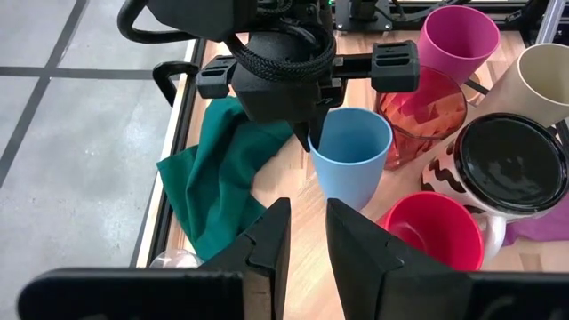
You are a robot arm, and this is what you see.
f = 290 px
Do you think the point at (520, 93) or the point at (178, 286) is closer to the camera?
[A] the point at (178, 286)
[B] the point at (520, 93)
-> A
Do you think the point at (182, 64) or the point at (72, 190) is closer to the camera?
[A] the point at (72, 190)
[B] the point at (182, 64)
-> B
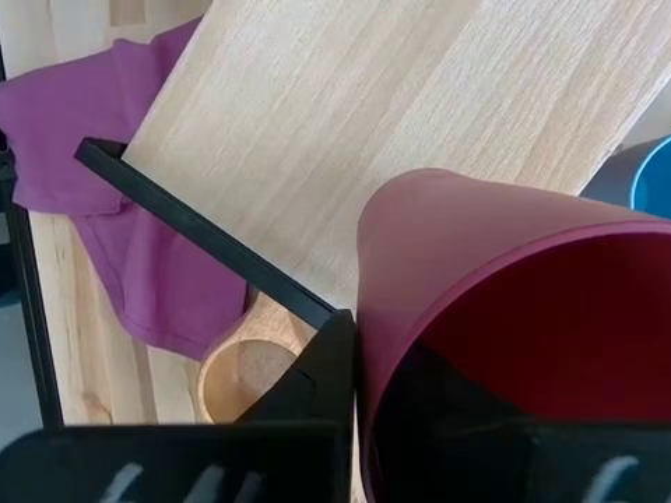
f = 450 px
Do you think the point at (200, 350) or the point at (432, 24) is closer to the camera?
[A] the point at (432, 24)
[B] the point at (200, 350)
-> A
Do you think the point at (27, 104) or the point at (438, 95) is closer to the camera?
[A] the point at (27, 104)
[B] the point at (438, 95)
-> B
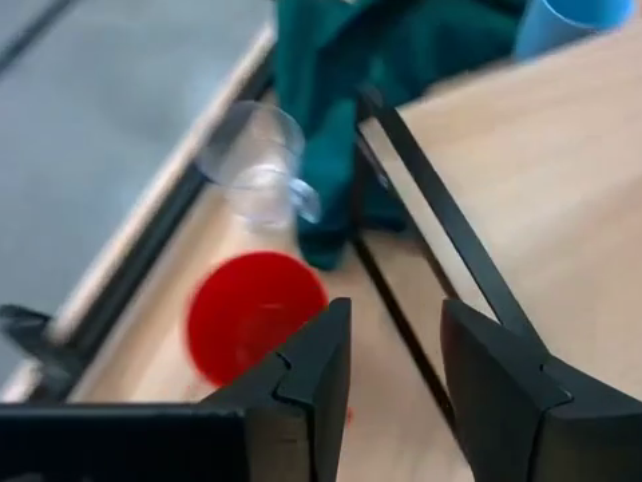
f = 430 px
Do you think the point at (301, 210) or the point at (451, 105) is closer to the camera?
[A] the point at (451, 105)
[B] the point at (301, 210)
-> A
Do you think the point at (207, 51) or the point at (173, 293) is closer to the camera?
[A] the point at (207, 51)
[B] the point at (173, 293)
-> B
